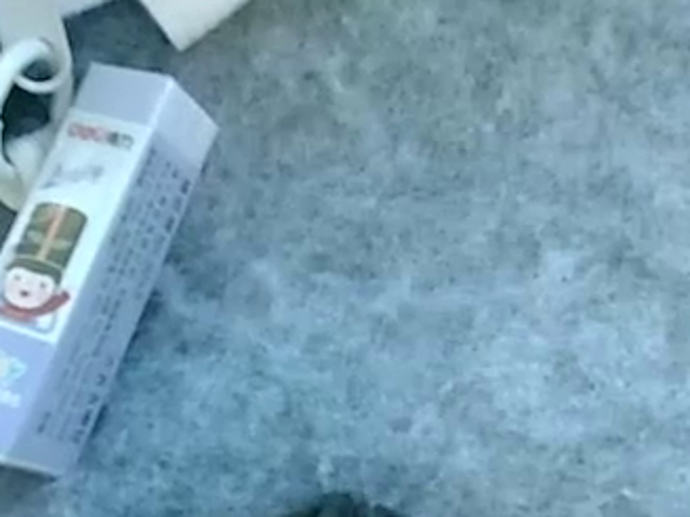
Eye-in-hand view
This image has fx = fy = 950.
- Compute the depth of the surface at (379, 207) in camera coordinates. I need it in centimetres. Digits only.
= 15.1
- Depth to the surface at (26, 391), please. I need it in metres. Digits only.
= 0.132
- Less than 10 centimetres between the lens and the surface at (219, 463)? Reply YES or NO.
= NO
